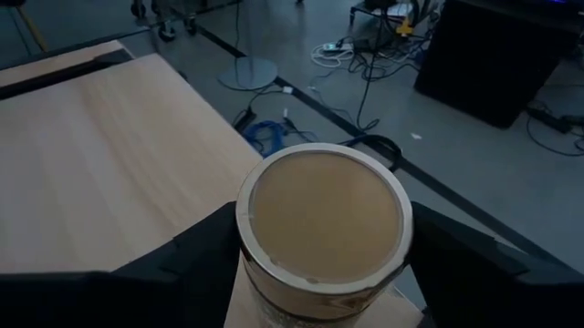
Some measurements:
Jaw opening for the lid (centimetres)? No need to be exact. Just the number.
5
